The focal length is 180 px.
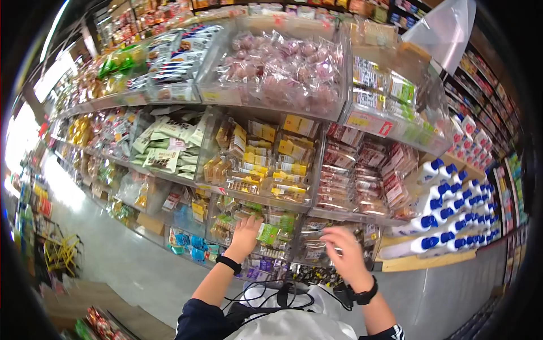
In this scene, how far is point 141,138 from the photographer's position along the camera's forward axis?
0.46 meters

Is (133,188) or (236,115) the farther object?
(133,188)

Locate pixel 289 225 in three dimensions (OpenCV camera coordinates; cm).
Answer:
(5.6, 17.2, 55.8)

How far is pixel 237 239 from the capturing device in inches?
17.91

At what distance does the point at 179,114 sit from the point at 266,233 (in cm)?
48.3

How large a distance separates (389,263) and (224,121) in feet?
2.59

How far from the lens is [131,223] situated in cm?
76.2

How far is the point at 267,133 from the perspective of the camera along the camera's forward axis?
1.711ft

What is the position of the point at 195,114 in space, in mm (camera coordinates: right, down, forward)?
(-255, -195, 515)

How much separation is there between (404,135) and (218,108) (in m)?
0.54

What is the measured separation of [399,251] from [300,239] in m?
0.35

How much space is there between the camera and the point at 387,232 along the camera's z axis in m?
0.53

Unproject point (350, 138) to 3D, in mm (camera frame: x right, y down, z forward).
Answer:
(218, -99, 451)

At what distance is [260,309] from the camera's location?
0.37 metres

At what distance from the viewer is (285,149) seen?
1.645 feet

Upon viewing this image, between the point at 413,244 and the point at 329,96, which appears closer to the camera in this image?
the point at 329,96

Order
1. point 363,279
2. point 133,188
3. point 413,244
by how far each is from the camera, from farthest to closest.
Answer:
point 133,188 > point 413,244 > point 363,279

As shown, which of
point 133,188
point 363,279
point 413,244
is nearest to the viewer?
point 363,279

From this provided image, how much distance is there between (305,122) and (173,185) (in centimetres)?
68.9

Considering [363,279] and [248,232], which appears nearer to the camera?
[363,279]

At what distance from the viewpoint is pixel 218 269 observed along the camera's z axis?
36.2 centimetres

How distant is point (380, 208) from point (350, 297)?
24.7 centimetres

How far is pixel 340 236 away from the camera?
0.31 metres
